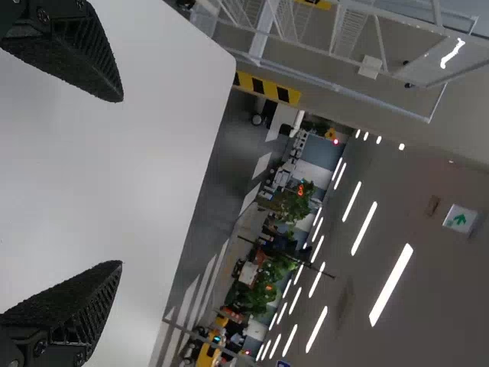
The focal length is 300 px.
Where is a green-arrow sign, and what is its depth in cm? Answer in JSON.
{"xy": [461, 219], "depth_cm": 278.2}
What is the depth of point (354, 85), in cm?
195.2
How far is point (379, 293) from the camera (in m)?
4.464
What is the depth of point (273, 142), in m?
8.239
